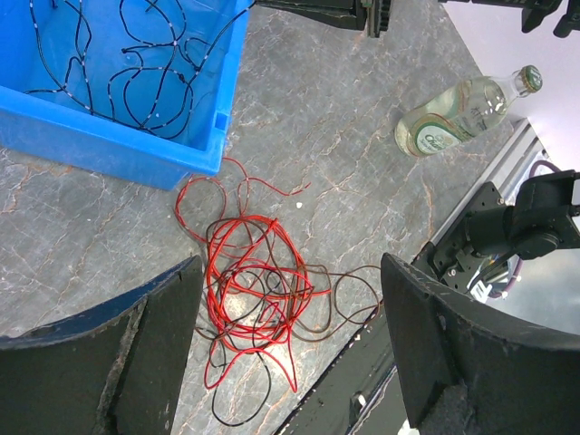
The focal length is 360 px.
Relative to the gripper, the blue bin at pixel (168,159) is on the left.
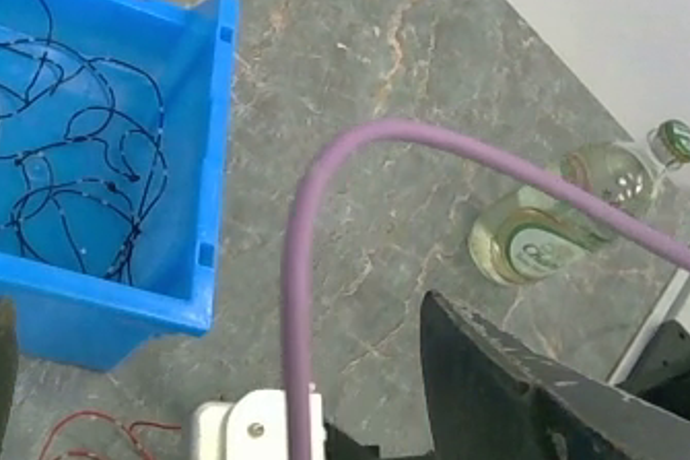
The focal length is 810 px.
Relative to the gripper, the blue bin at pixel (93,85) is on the left.
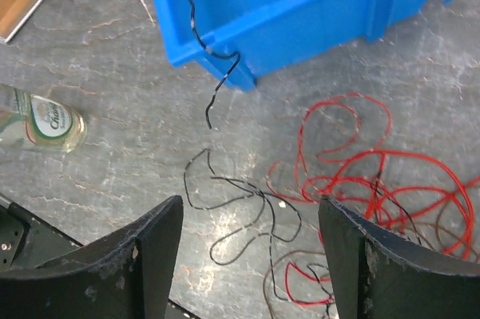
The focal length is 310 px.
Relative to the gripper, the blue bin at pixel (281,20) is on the right.
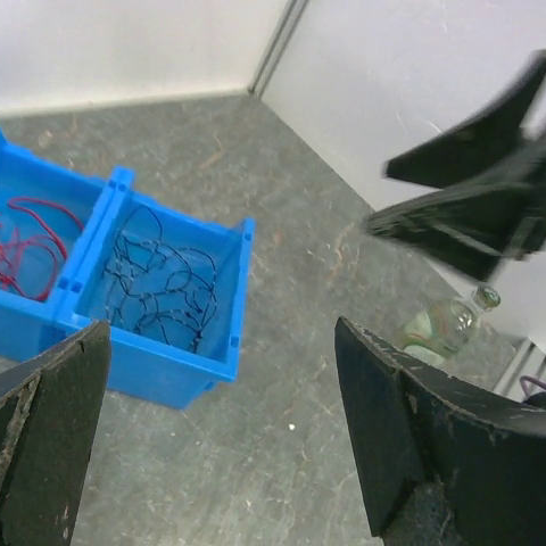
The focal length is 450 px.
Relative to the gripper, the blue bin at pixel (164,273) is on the left.
